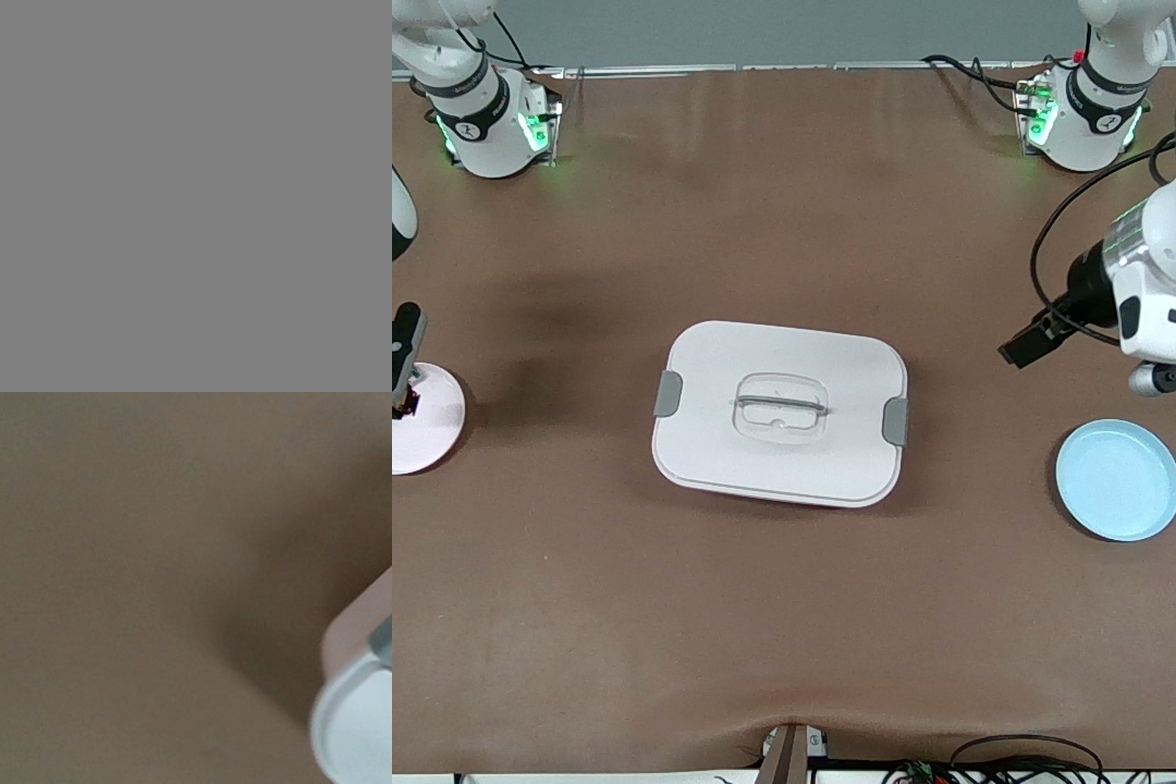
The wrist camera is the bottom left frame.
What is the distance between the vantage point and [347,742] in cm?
38.9

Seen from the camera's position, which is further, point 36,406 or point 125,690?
point 125,690

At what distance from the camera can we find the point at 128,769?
591 millimetres

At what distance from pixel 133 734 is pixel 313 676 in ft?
0.584

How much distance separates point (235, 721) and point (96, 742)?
0.132 m

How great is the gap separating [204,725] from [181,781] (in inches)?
2.66

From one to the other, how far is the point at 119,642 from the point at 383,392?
307 mm

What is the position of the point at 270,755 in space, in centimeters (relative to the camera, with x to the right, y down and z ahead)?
(7.3, 16.4, 57.9)

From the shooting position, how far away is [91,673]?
0.557 m

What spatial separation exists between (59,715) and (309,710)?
0.759 ft

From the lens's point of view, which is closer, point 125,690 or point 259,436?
point 259,436

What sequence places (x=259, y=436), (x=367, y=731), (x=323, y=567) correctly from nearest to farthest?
1. (x=367, y=731)
2. (x=259, y=436)
3. (x=323, y=567)

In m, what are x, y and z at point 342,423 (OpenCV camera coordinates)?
(0.116, -0.131, 0.466)

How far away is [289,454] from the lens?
477 millimetres

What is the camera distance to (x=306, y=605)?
52.2 centimetres

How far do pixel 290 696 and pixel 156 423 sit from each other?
270 mm

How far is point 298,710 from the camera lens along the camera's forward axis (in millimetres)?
560

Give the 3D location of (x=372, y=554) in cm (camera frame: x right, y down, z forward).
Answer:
(15.2, -2.9, 50.2)

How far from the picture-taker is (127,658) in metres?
0.549

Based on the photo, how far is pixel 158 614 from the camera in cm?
53.3

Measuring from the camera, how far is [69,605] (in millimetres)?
534

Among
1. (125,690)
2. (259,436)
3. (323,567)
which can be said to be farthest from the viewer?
(125,690)

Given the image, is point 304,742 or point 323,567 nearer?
point 323,567
